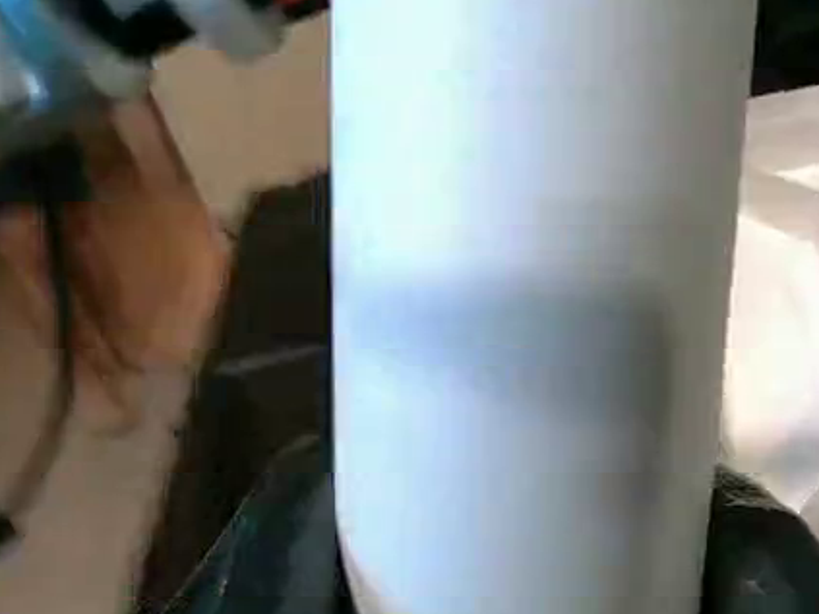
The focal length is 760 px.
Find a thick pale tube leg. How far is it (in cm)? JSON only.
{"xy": [541, 101], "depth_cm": 6.2}
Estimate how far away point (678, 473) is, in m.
0.07
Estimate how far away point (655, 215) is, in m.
0.07
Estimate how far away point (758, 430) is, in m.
0.32
